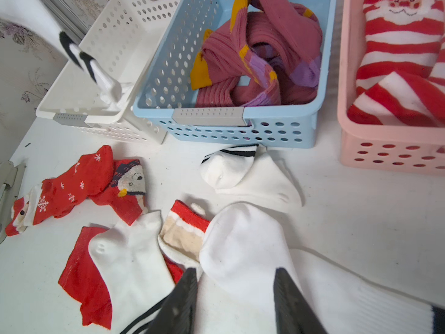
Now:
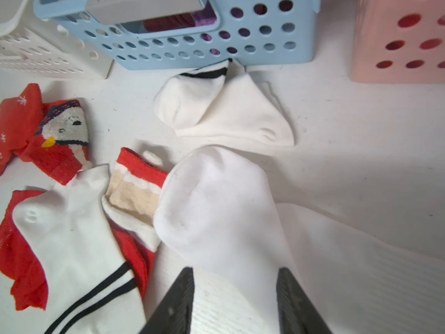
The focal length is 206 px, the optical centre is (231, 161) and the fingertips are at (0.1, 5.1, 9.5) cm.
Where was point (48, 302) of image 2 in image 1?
[112, 318]
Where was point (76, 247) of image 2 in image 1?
[136, 275]
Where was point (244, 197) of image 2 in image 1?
[266, 242]
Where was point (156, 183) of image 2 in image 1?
[200, 228]
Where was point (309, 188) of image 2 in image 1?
[312, 239]
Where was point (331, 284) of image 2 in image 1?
[329, 312]
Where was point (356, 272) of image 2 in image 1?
[346, 304]
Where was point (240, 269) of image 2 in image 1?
[263, 299]
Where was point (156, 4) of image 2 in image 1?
[218, 122]
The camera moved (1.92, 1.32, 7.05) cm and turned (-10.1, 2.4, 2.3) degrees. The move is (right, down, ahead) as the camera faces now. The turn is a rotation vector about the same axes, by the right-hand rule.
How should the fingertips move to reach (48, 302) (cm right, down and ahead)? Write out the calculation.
Same point in image 1: (112, 318)
Lens distortion: small
With the camera's turn undone = (112, 318) rotated by (10.1, -2.4, -2.3) degrees = (119, 274)
Parallax in x = 119 − 48 = 71 px
Pixels from centre = 119 − 231 = -112 px
Depth = (focal length × move right − pixels from centre × move ahead) / parallax = (206 × 1.92 − (-112) × 7.05) / 71 = (395.52 − (-789.6)) / 71 = 1185.12 / 71 = 16.7 cm
Right of the camera ≈ -14.9 cm
Down from the camera ≈ 10.6 cm
From the fingertips = (right, down, depth) − fingertips = (-14.9, 10.6, 16.7) − (0.1, 5.1, 9.5) = (-15.0, 5.5, 7.2) cm
Between the fingers? no
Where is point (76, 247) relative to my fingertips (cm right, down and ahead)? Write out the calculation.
Same point in image 1: (136, 275)
Lens distortion: small
With the camera's turn undone = (136, 275) rotated by (10.1, -2.4, -2.3) degrees = (137, 237)
Parallax in x = 137 − 76 = 61 px
Pixels from centre = 137 − 231 = -94 px
Depth = (focal length × move right − pixels from centre × move ahead) / parallax = (206 × 1.92 − (-94) × 7.05) / 61 = (395.52 − (-662.7)) / 61 = 1058.22 / 61 = 17.3 cm
Right of the camera ≈ -13.0 cm
Down from the camera ≈ 6.8 cm
From the fingertips = (right, down, depth) − fingertips = (-13.0, 6.8, 17.3) − (0.1, 5.1, 9.5) = (-13.1, 1.7, 7.8) cm
Between the fingers? no
